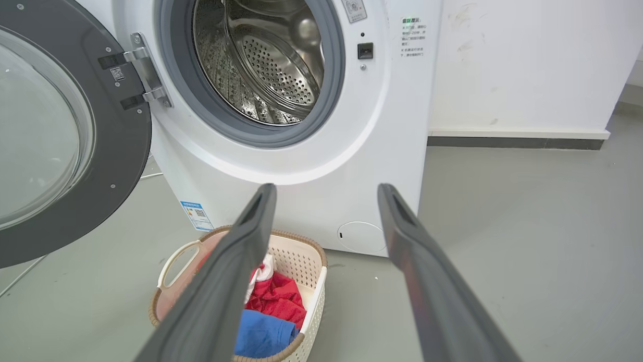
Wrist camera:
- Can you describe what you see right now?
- Between my two gripper fingers I see a white front-loading washing machine with its door open, and a basket of red, blue and other coloured cloth items on the grey floor in front of it.
- What's the z-distance of the metal hinge at <146, 76> from the camera? Round it. Answer in a sentence.
- The metal hinge at <146, 76> lies at roughly 48 cm from the camera.
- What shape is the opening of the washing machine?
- The opening is round.
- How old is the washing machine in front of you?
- Can't tell from the photo.
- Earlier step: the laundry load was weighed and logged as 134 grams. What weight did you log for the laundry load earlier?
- The laundry load was logged as 134 grams.
